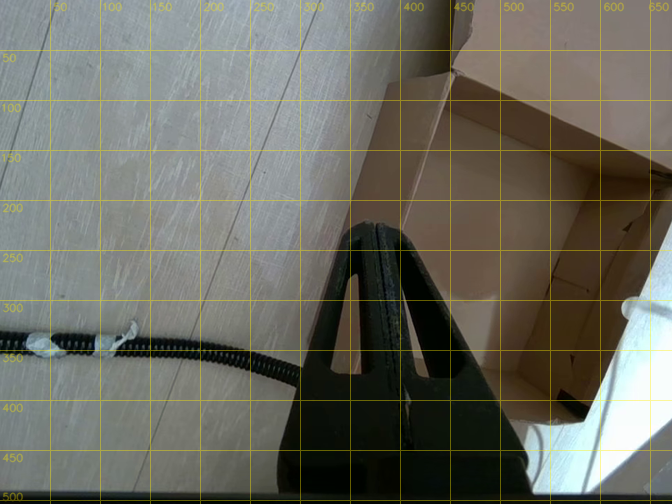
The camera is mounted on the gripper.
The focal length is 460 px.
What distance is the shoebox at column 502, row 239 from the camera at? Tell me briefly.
The depth of the shoebox at column 502, row 239 is 57.9cm.

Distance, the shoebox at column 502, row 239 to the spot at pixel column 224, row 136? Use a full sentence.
Taking depth into account, the shoebox at column 502, row 239 and the spot at pixel column 224, row 136 are 35.9cm apart.

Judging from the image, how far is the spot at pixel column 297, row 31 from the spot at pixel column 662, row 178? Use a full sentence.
The distance separating the spot at pixel column 297, row 31 and the spot at pixel column 662, row 178 is roughly 43.5cm.

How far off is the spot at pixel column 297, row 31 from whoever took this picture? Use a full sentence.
The estimated depth of the spot at pixel column 297, row 31 from the camera is 45.3cm.

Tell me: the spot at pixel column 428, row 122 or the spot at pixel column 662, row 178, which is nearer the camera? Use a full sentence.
Of the spot at pixel column 428, row 122 and the spot at pixel column 662, row 178, the shallower in depth is the spot at pixel column 428, row 122.

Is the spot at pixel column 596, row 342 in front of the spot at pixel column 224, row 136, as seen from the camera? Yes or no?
No

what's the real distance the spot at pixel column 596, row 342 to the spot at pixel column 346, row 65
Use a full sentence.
Between the spot at pixel column 596, row 342 and the spot at pixel column 346, row 65, the distance is 43.4cm.

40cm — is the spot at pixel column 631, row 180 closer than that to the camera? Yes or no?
No

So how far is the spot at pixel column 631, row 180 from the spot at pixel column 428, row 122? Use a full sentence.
The Euclidean distance from the spot at pixel column 631, row 180 to the spot at pixel column 428, row 122 measures 32.3cm.

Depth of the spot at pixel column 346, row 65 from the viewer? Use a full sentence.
From where the picture was taken, the spot at pixel column 346, row 65 is about 47.3cm away.

